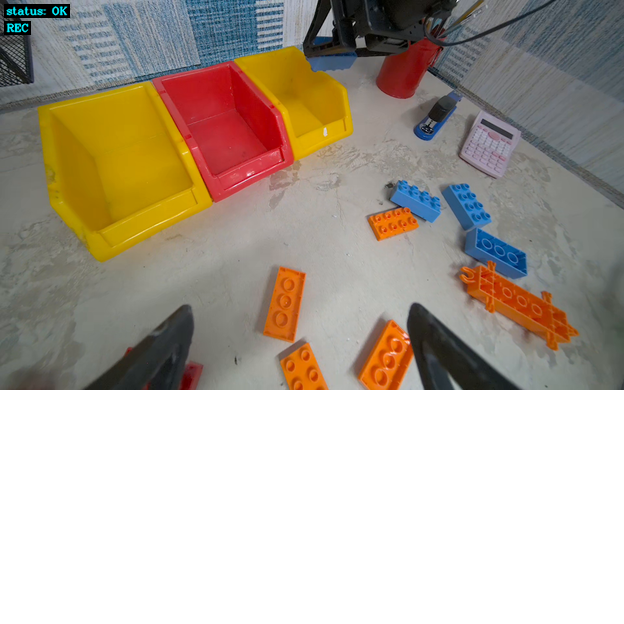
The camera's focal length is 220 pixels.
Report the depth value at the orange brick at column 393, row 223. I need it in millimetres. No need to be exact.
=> roughly 299 mm
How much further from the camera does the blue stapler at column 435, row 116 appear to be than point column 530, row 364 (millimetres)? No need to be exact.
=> roughly 149 mm
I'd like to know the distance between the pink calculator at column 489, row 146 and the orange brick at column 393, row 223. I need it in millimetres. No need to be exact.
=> roughly 279 mm
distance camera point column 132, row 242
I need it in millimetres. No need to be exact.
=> roughly 230 mm
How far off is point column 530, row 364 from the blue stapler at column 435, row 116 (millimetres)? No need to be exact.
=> roughly 333 mm
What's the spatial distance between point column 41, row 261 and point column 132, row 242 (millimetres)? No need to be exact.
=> roughly 107 mm
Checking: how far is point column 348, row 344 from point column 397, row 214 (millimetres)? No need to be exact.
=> roughly 169 mm
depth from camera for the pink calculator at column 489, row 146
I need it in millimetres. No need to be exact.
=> roughly 409 mm
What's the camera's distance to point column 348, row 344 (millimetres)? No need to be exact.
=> roughly 229 mm
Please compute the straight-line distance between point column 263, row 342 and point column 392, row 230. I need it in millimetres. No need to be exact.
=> roughly 200 mm
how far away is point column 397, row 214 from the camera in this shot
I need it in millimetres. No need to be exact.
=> roughly 310 mm
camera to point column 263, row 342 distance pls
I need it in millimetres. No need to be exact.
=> roughly 222 mm
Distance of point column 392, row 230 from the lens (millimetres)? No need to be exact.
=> roughly 295 mm
